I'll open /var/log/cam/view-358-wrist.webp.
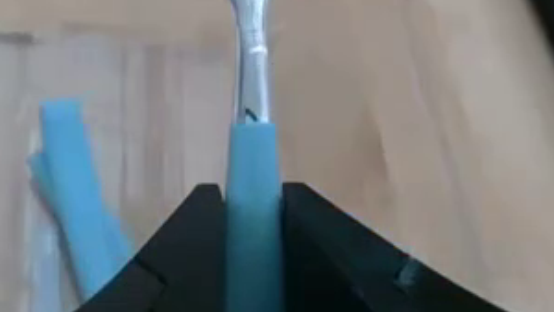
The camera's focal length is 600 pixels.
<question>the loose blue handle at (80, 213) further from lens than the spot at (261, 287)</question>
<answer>Yep.</answer>
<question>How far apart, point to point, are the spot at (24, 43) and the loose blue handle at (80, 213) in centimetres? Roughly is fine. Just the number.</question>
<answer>8</answer>
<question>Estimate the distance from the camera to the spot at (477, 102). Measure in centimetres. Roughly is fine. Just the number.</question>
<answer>30</answer>
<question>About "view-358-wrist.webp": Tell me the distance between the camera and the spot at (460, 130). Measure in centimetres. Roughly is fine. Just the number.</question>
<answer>29</answer>
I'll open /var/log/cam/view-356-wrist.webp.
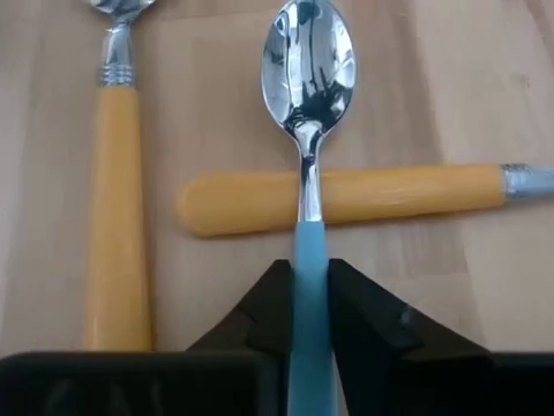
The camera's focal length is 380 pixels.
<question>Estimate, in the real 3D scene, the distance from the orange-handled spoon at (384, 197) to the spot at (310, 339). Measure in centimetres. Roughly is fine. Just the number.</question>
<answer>5</answer>
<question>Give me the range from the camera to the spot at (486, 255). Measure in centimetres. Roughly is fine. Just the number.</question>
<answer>12</answer>
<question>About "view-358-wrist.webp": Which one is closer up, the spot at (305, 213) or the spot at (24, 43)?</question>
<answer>spot at (305, 213)</answer>
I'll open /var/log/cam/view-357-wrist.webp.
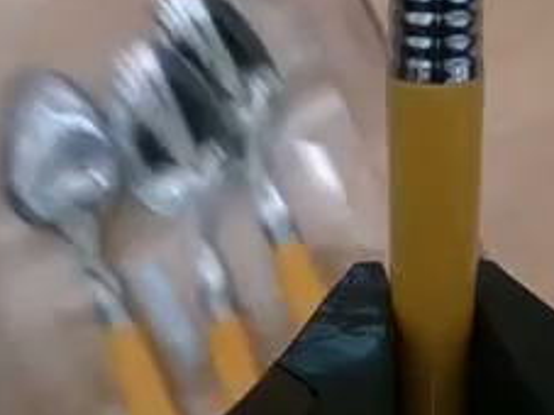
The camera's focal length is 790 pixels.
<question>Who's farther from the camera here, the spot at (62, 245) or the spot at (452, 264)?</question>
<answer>spot at (62, 245)</answer>
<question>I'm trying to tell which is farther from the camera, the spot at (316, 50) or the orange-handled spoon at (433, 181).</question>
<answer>spot at (316, 50)</answer>
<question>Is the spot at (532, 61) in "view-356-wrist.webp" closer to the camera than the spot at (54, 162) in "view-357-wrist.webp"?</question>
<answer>Yep.</answer>
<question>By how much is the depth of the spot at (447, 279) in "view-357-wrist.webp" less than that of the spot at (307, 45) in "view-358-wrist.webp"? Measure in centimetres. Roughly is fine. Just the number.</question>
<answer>20</answer>
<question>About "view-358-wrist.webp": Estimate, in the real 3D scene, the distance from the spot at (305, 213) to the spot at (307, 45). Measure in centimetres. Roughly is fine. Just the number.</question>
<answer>20</answer>
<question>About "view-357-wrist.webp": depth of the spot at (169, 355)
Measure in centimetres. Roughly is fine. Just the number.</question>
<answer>30</answer>
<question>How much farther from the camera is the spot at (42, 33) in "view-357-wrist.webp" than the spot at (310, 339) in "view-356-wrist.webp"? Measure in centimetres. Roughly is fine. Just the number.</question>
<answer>22</answer>
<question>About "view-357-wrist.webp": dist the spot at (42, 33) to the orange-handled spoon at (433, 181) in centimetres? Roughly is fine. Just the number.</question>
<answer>26</answer>
